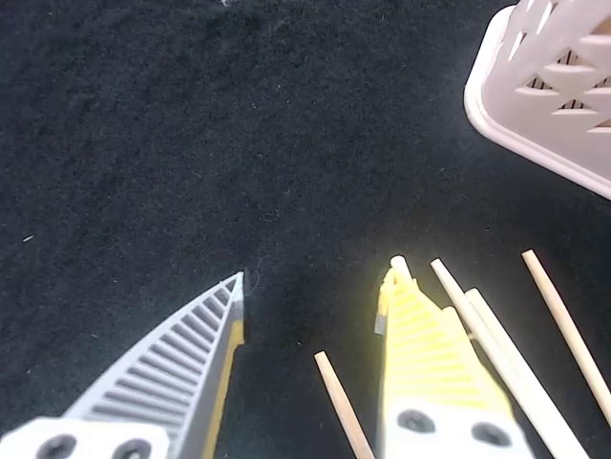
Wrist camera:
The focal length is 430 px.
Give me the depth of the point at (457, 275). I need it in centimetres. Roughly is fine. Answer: 17cm
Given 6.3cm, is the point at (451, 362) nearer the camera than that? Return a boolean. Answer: false
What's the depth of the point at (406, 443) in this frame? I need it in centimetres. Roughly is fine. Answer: 7cm
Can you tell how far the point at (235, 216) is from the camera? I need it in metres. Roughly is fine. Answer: 0.16m
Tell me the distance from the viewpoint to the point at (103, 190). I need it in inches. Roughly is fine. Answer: 6in
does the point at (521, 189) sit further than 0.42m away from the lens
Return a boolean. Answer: false
